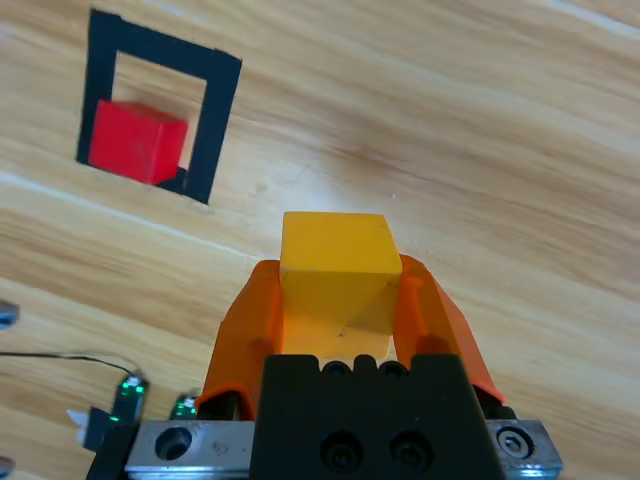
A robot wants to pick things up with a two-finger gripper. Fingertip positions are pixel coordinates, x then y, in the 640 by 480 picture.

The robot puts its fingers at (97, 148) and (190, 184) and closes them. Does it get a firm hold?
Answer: Yes

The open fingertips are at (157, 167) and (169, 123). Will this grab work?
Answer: No

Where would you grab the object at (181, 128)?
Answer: [[135, 183], [157, 90]]

